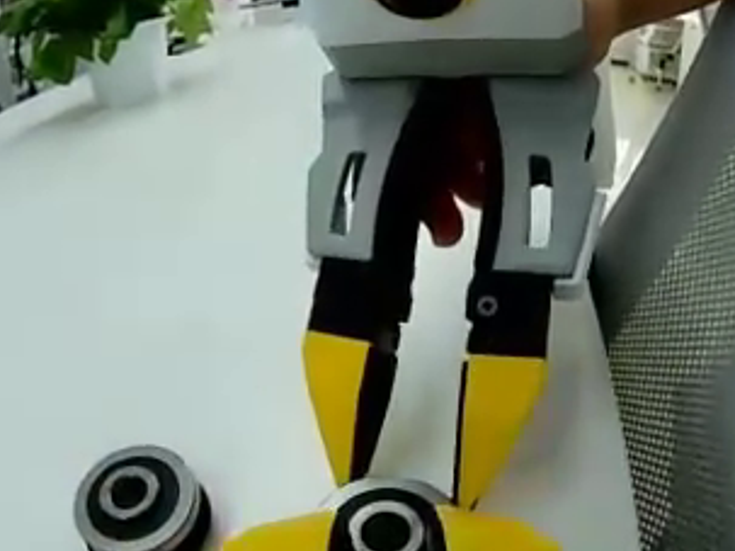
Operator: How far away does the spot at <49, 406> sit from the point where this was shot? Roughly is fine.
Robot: about 0.19 metres
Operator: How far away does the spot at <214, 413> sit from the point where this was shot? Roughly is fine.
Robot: about 0.18 metres
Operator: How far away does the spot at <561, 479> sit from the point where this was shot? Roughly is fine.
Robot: about 0.15 metres
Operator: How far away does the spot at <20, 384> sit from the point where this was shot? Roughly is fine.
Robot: about 0.20 metres
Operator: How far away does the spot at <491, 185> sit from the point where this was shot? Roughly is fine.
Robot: about 0.14 metres
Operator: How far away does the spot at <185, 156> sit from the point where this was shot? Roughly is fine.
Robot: about 0.44 metres
